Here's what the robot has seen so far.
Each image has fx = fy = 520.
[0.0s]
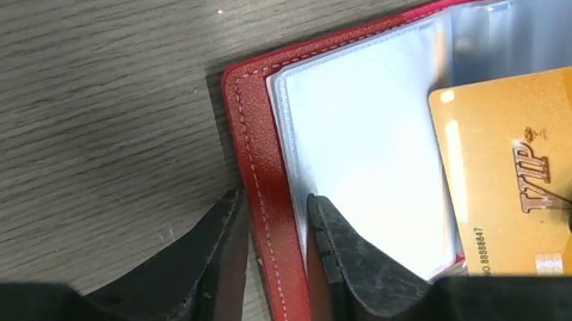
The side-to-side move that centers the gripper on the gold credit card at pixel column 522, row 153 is 7.9 centimeters to the right.
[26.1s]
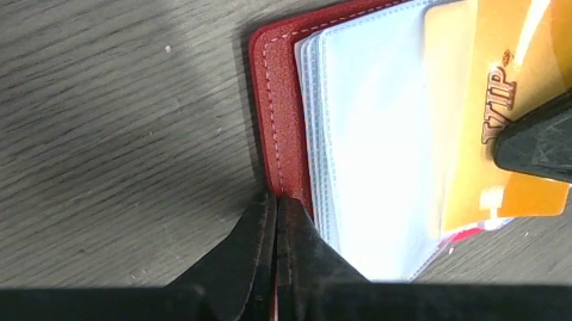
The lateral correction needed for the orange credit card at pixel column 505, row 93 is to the right.
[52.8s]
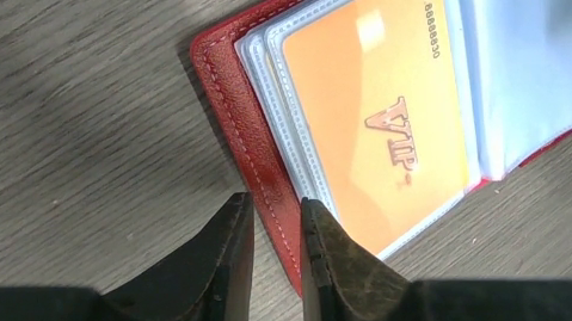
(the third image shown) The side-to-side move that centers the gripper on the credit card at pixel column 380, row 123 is 3.2 centimeters to the right.
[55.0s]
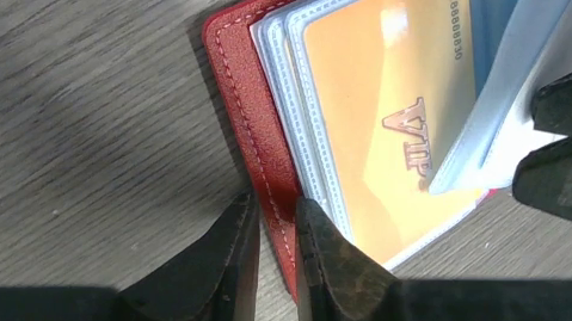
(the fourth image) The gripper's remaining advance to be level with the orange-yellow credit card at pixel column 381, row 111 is 2.0 centimeters.
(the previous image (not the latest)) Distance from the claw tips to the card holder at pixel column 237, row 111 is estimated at 3.0 centimeters.
